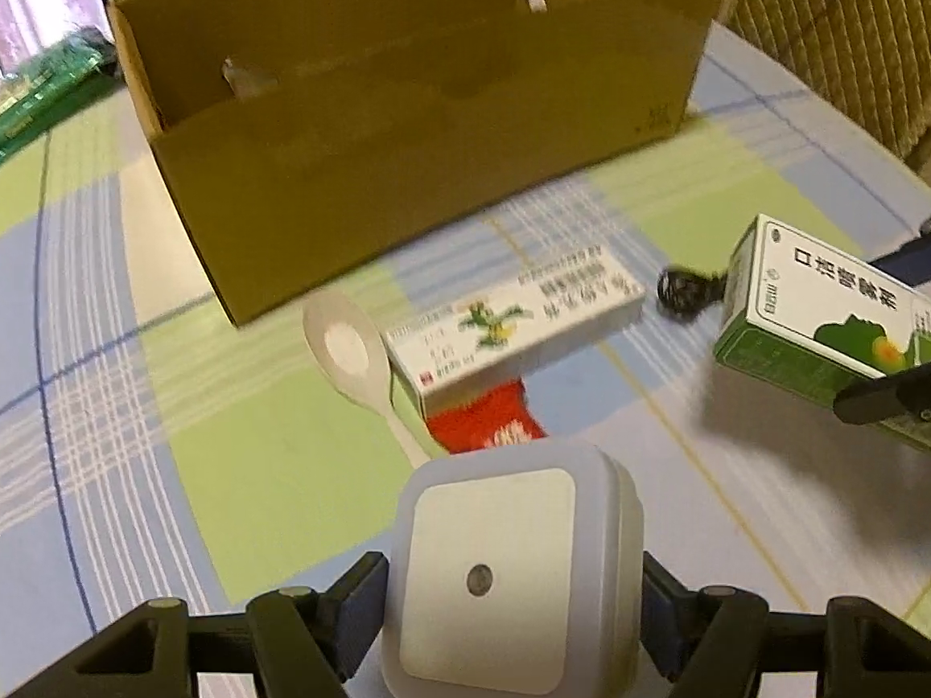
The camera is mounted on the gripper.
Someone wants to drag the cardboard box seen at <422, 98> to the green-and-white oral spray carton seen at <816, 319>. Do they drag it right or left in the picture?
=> right
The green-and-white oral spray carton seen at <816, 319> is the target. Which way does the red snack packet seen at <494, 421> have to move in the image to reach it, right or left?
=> right
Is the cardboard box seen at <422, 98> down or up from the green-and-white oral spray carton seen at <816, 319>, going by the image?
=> up
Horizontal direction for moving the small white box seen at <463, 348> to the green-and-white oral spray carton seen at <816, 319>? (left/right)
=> right
